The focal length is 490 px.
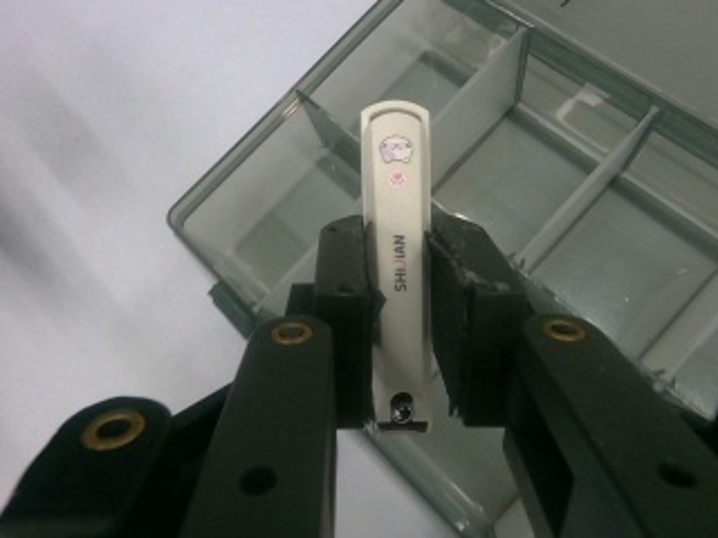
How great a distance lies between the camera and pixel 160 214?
0.220 meters

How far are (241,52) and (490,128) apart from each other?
4.97 inches

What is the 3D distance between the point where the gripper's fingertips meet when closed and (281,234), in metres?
0.102

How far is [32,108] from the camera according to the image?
256 mm

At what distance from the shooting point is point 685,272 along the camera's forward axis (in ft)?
0.542

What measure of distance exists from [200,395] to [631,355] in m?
0.158

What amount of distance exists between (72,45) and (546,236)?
0.866 feet

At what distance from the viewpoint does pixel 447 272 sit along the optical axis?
3.36 inches

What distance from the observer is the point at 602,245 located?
0.174 metres

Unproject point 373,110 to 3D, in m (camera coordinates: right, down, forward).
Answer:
(0.003, -0.030, 0.092)

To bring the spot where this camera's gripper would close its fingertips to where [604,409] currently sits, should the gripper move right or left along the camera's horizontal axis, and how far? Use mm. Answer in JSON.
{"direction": "right", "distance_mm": 19}

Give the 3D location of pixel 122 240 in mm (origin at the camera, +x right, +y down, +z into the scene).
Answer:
(-107, -13, 220)

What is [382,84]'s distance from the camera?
212 millimetres

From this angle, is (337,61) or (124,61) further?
(124,61)

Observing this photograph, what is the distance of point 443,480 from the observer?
0.165m

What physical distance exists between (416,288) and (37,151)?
23.9cm

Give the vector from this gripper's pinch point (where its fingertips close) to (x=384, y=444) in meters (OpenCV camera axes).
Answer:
(-0.001, 0.055, 0.059)

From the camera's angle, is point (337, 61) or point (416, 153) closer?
point (416, 153)

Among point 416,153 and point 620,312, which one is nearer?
point 416,153

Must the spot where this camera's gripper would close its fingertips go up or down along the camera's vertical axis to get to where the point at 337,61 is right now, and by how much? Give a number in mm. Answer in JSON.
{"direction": "up", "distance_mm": 82}

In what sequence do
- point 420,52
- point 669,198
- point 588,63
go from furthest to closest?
1. point 420,52
2. point 669,198
3. point 588,63

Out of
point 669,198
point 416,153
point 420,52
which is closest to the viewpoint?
point 416,153

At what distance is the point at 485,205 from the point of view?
0.613ft

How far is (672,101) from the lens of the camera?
0.457 ft

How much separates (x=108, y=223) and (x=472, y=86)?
171 mm

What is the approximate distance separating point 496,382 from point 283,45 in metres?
0.204

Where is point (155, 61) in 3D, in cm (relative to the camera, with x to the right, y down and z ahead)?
(-10.2, -10.5, 24.5)
